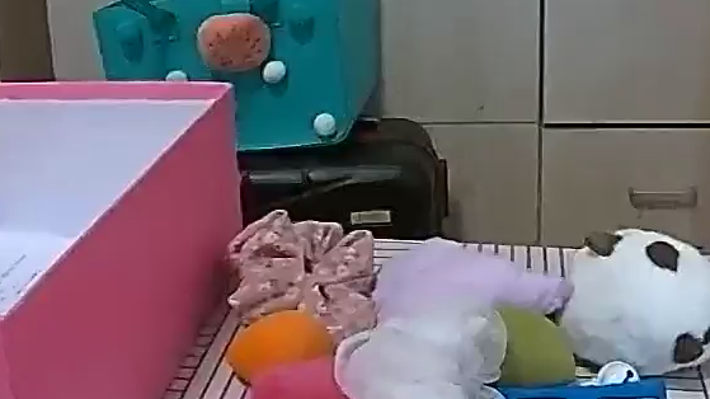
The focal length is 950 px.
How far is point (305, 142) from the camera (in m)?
1.100
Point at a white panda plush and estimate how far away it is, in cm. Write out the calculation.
Location: (645, 306)
Endpoints: (636, 367), (660, 233)
Apparent size = √((660 - 636)² + (367 - 233)²) = 136 px
True size ≈ 6.4 cm
Distance from the camera = focal length · true size / apparent size = 950 · 6.4 / 136 = 44.7 cm
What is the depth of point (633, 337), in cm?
43.4
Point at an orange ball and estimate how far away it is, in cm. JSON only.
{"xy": [286, 334], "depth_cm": 42.6}
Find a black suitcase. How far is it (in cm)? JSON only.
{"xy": [377, 179], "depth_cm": 109.6}
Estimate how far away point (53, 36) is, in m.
1.229
